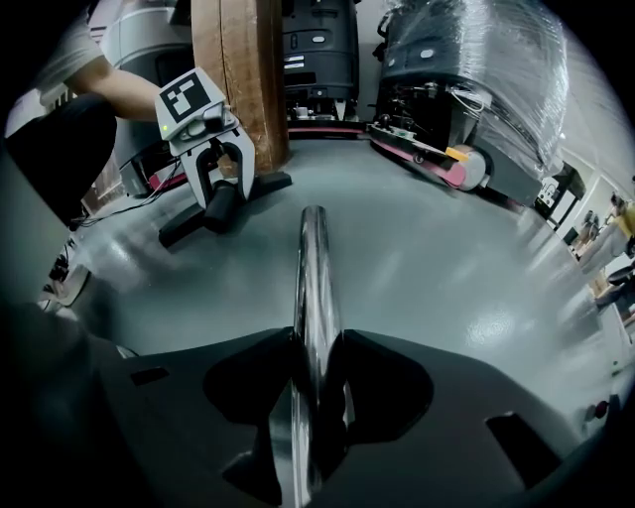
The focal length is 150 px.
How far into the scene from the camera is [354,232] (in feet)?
0.669

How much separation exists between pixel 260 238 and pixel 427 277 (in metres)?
0.218

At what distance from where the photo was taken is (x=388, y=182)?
328 millimetres

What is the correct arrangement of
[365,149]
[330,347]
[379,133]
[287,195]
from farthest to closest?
[365,149] > [379,133] > [287,195] > [330,347]

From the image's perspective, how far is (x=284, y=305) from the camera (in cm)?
13.7

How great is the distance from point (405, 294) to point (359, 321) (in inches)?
2.38

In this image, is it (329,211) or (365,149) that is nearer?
(329,211)

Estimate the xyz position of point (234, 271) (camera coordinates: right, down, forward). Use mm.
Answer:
(-98, 18, 160)

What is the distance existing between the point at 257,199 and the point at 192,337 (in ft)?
0.780

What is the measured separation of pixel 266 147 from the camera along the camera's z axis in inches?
10.86

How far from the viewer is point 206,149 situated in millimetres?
153

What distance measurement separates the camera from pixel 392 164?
1.430ft

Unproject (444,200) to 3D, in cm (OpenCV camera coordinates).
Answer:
(30.8, -13.5, 29.3)

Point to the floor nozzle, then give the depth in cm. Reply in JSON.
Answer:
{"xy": [222, 213], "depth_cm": 17.4}

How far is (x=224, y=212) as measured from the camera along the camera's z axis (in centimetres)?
17.6

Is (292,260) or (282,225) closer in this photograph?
(292,260)

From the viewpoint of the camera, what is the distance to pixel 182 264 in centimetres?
16.3

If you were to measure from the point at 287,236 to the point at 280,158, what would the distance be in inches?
11.01
